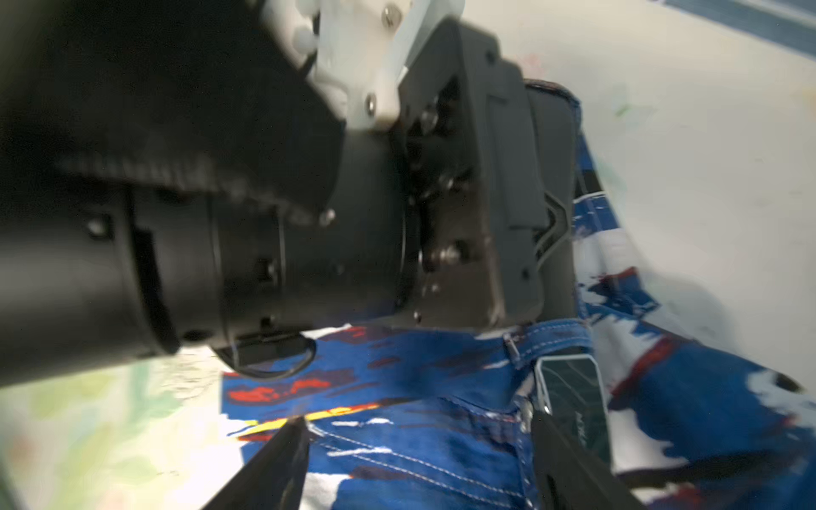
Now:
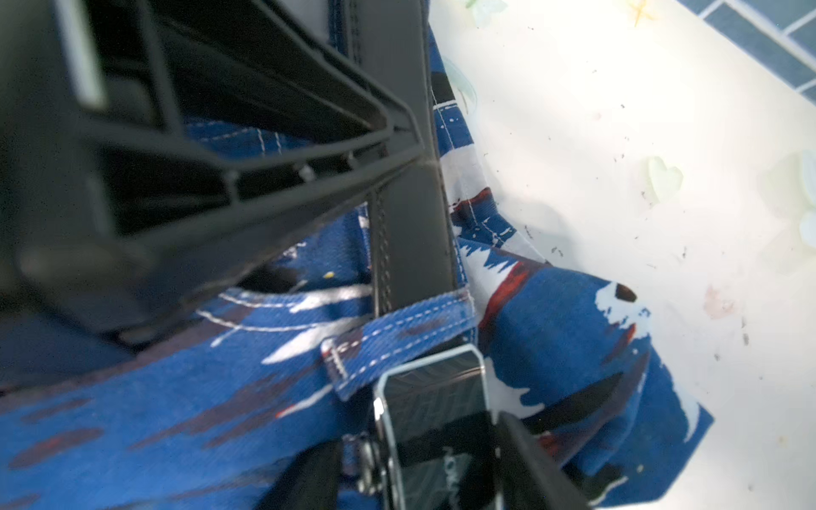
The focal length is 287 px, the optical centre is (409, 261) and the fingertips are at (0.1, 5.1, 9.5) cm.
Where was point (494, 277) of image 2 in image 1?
[640, 344]
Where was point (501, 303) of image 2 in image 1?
[646, 367]
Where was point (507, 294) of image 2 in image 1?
[652, 360]
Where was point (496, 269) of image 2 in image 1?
[641, 338]
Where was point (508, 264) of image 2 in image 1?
[653, 336]
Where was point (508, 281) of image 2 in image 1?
[653, 349]
